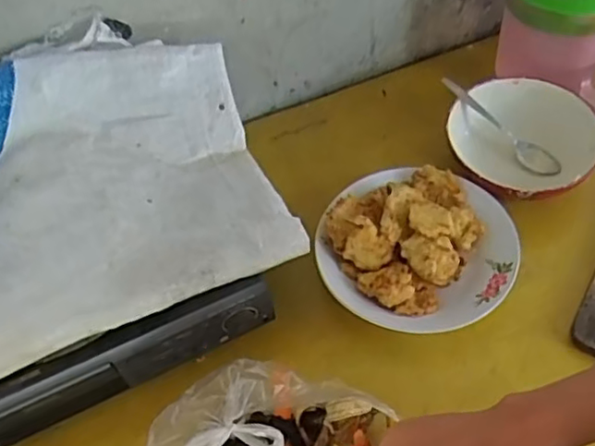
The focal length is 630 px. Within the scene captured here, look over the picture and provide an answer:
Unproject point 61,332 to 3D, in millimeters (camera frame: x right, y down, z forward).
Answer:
(-188, 89, 520)

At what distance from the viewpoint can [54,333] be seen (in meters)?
0.52

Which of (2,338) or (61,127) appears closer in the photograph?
(2,338)

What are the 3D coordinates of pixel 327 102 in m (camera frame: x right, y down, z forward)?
(0.041, -0.154, 0.835)

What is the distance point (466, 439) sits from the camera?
0.35 metres

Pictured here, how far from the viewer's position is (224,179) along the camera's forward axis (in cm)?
62.1

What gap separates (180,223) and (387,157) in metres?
0.30

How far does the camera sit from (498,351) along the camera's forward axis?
607 mm

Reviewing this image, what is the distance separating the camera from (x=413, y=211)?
25.54 inches

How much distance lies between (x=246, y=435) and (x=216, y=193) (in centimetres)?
22.8

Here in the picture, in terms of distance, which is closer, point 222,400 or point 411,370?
point 222,400

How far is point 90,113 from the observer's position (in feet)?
2.04

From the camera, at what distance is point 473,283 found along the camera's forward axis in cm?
63.1

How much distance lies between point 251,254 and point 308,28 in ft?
1.10

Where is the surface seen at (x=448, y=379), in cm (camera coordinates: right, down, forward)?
(14.9, 15.4, 60.5)

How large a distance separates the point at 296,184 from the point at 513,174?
0.26m

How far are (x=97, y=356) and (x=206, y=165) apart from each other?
0.673 ft

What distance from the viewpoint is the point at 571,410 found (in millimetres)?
363

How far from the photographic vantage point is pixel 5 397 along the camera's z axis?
1.751 feet

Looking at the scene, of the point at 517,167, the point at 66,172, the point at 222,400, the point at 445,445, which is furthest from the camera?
the point at 517,167

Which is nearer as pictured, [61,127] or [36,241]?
[36,241]

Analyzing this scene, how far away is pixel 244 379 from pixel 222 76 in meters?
0.31

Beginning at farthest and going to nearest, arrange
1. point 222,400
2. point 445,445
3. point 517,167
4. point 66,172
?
point 517,167 → point 66,172 → point 222,400 → point 445,445
